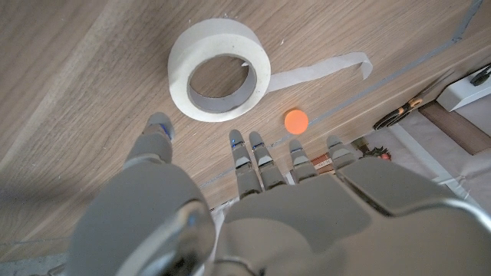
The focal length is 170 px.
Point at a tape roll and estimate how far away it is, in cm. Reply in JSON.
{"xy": [219, 37], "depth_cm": 15.1}
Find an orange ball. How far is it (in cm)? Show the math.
Location: (295, 118)
Edge pixels: (285, 121), (308, 121)
Span in pixels = 308 − 285 = 23 px
Actual span ≈ 4.1 cm
Distance from the camera = focal length × actual span ÷ span in pixels = 170 × 4.1 ÷ 23 = 30.3 cm
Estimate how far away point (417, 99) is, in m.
0.43
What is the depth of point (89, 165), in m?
0.28
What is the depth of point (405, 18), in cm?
22.2
